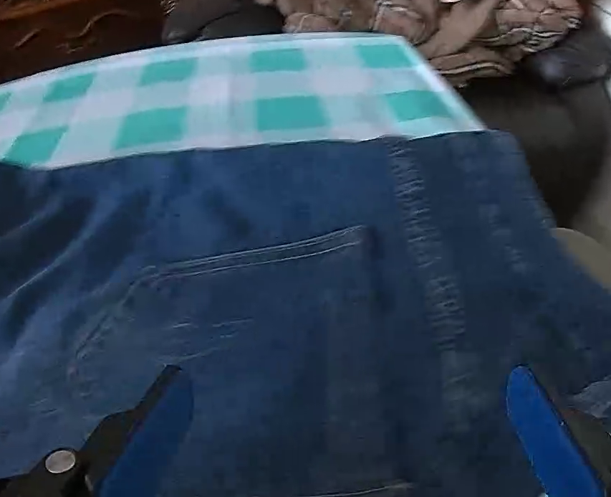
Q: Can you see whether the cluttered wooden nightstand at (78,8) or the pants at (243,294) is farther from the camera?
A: cluttered wooden nightstand
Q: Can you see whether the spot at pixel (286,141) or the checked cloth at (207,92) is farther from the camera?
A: checked cloth at (207,92)
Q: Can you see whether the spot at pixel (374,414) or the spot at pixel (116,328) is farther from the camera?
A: spot at pixel (116,328)
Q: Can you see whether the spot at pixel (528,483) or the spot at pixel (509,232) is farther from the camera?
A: spot at pixel (509,232)
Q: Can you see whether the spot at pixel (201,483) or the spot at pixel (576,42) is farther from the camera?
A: spot at pixel (576,42)
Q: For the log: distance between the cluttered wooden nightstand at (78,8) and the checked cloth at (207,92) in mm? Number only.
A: 781
